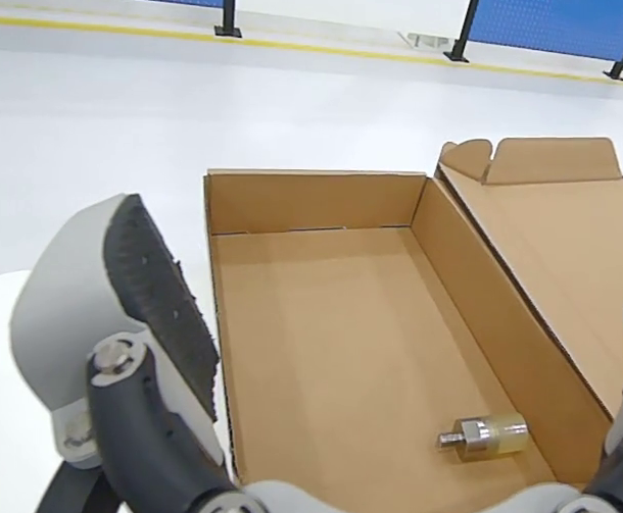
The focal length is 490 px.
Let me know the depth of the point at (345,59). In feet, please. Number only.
9
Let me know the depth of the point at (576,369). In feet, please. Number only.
1
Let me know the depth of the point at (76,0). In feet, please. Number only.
8
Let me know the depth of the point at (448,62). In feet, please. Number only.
9
